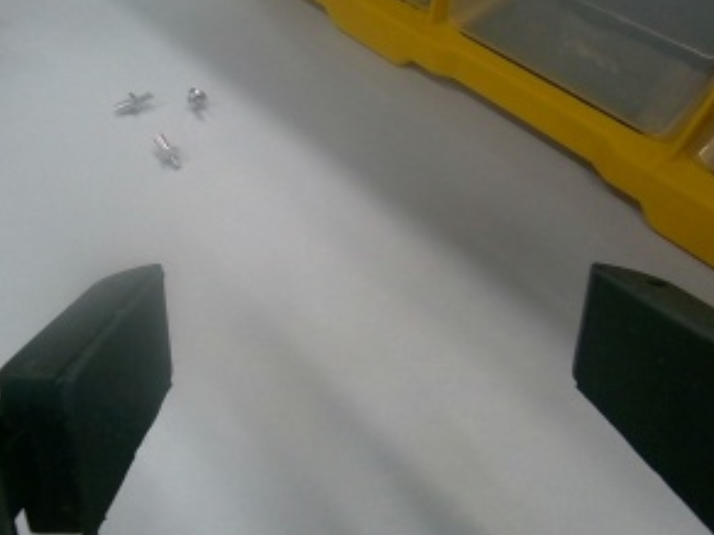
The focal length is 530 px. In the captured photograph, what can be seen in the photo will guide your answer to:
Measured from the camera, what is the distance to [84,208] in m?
0.217

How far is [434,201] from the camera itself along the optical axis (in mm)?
224

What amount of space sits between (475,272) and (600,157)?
7.3cm

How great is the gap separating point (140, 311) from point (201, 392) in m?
0.102

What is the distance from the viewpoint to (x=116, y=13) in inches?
11.80

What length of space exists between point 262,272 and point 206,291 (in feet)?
0.073

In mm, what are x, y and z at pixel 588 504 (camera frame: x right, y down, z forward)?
(68, 70, 160)

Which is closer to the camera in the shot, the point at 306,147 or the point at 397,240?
the point at 397,240

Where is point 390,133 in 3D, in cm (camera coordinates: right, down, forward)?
(1.5, -6.2, 24.7)

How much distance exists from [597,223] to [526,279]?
1.70 inches

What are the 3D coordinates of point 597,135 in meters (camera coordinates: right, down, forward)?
(0.096, -0.053, 0.218)

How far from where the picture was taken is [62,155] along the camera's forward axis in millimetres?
235

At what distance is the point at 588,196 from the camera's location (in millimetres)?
228

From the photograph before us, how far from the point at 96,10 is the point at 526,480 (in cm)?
32.6

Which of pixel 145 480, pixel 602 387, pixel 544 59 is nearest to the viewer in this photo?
pixel 602 387

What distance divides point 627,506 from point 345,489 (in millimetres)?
83

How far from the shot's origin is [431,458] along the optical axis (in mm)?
166

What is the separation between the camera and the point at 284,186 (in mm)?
227

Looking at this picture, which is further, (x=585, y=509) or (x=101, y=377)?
(x=585, y=509)

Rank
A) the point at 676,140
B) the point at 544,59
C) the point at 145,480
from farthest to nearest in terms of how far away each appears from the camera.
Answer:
the point at 544,59 > the point at 676,140 > the point at 145,480

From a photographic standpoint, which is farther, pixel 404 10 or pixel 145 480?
pixel 404 10

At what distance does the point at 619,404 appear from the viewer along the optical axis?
0.090 metres

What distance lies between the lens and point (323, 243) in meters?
0.211
